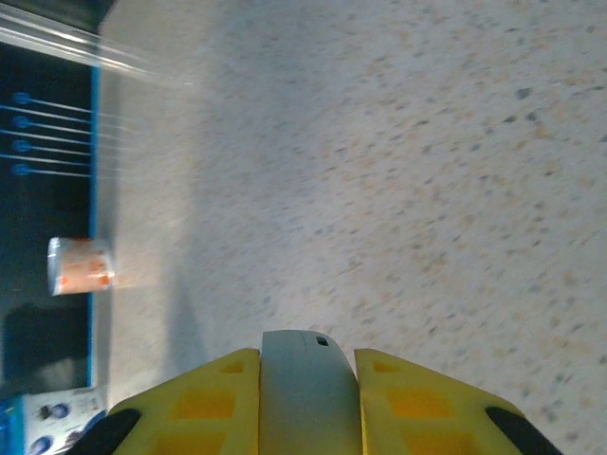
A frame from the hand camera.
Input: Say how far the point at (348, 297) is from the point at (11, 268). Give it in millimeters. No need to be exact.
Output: 612
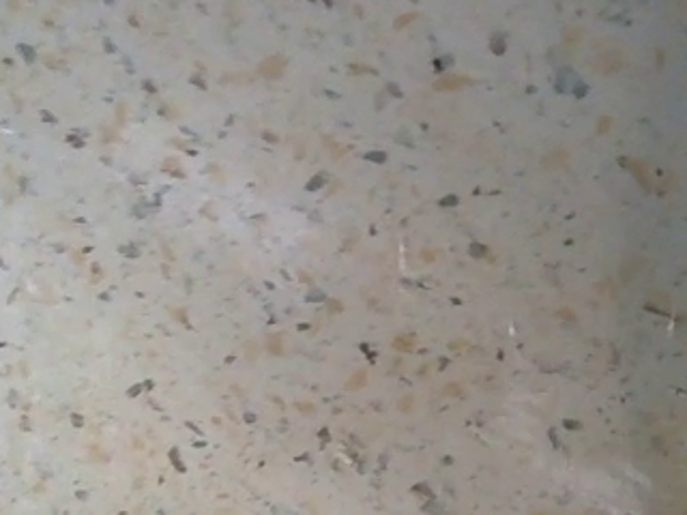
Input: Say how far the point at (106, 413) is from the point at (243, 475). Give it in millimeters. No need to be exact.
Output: 23
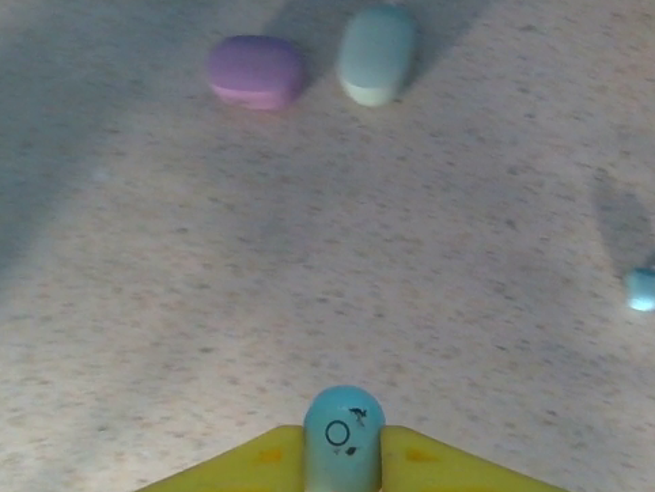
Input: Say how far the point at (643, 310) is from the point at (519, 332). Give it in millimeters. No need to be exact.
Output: 62
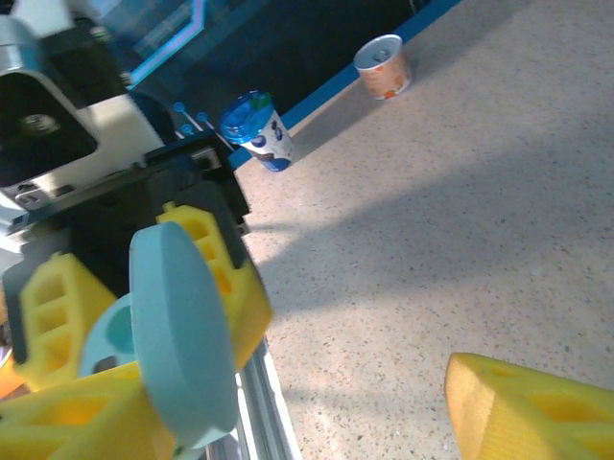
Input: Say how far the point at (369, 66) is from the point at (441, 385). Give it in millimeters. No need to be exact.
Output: 457
